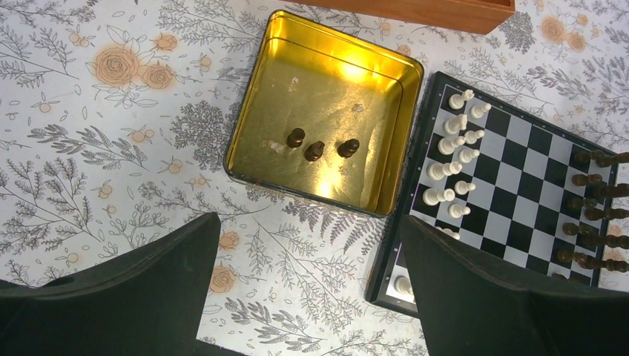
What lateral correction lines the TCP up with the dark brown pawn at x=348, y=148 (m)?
right by 0.036 m
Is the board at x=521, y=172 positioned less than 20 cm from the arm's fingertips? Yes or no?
no
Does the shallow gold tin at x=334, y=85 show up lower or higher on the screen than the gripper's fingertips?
higher
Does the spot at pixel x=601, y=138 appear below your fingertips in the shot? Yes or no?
no
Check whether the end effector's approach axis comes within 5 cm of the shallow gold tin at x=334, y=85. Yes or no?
no
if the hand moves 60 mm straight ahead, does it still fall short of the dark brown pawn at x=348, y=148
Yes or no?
yes
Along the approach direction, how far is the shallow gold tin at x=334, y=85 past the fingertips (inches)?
9.3 in
